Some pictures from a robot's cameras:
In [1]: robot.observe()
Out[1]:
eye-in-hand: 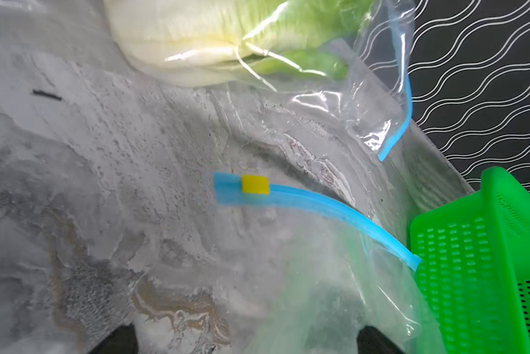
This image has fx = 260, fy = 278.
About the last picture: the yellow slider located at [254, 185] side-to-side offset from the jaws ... right 6 millimeters
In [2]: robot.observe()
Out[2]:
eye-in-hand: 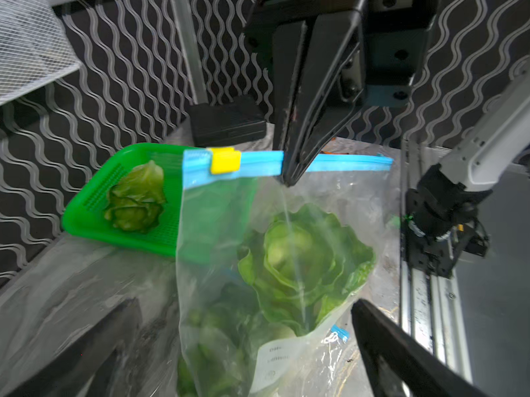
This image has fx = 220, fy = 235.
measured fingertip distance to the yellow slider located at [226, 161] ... 63 millimeters
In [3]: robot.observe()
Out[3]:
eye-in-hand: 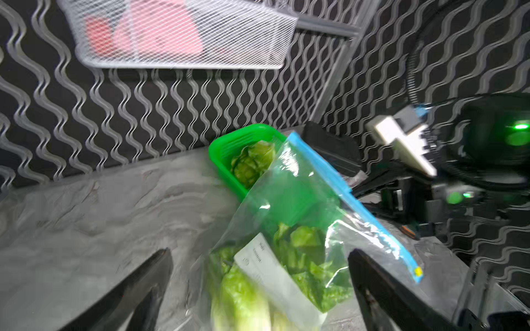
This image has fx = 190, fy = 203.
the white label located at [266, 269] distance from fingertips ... 178 millimeters
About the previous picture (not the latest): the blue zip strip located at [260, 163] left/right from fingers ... right 7 millimeters
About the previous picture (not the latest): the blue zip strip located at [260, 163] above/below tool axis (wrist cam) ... up 48 millimeters
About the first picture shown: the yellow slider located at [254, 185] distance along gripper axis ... 138 millimeters
